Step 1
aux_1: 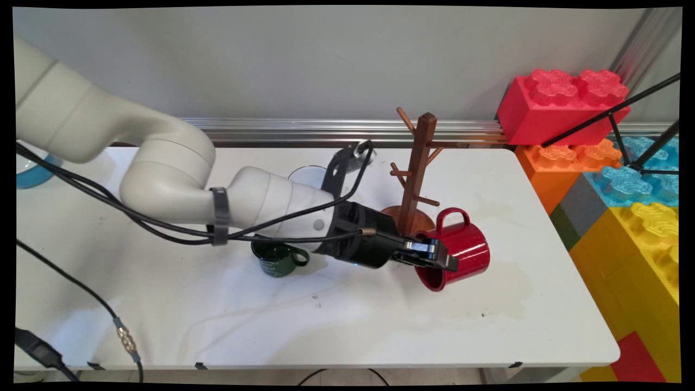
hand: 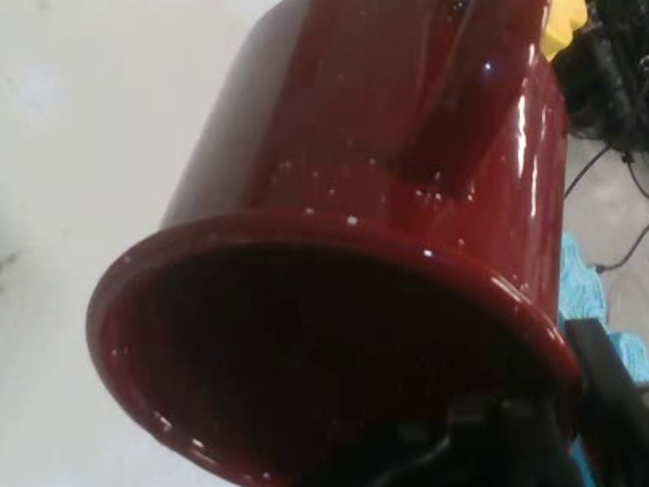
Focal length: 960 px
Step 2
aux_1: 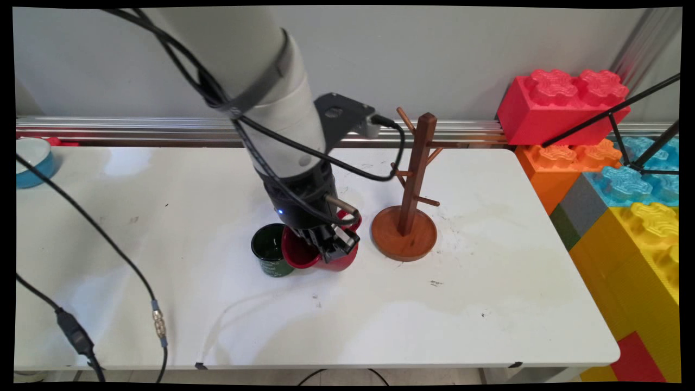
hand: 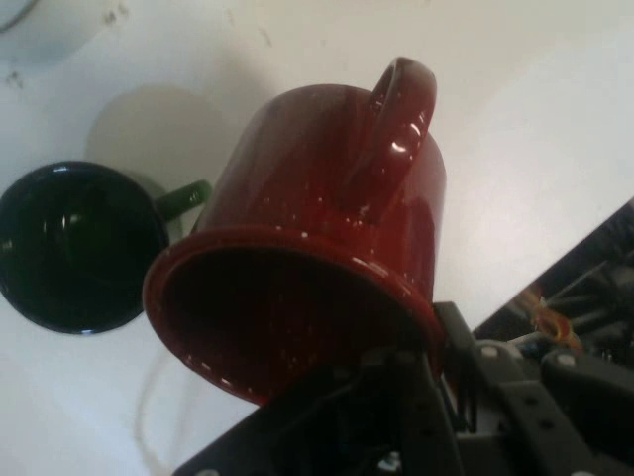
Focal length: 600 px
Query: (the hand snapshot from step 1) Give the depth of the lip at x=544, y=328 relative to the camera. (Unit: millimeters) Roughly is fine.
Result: 150
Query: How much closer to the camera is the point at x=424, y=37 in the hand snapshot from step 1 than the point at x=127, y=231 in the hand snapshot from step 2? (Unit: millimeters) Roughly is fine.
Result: 204
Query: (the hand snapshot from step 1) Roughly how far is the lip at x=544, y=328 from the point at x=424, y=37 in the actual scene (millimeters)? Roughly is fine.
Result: 60
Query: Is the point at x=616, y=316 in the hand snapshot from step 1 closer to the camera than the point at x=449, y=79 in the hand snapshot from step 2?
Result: no
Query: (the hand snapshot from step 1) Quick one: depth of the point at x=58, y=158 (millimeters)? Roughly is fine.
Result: 369
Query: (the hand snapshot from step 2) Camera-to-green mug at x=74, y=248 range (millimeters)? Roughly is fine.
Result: 380
